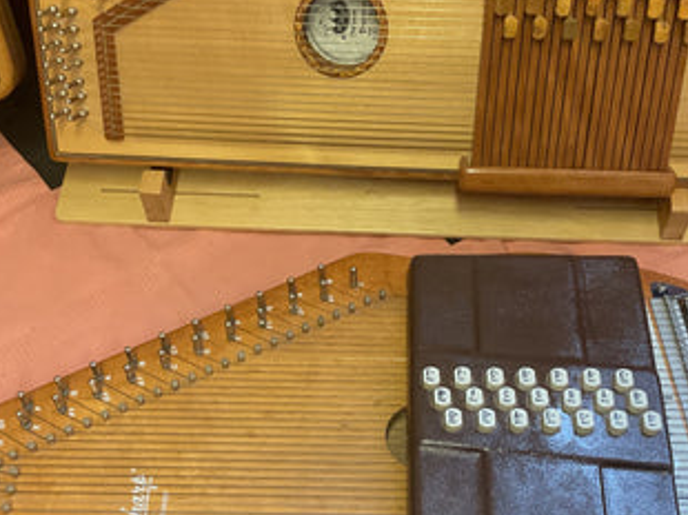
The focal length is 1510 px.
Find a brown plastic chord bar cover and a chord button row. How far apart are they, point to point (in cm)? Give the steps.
Brown plastic chord bar cover: at (540, 465), depth ≈ 96.0 cm
Chord button row: at (547, 420), depth ≈ 97.5 cm
Difference in the image plane ≈ 2.8 cm
Depth difference = 97.5 - 96.0 = 1.5 cm
Straight-line distance = √(difference in the image plane² + depth difference²) = √(2.8² + 1.5²) = 3.2 cm
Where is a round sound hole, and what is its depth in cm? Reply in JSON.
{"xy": [340, 27], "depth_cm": 113.1}
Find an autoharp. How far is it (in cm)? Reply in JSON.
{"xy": [318, 496], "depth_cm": 98.8}
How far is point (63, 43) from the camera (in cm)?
113.8
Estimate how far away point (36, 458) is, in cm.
101.9
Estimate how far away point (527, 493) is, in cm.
94.8
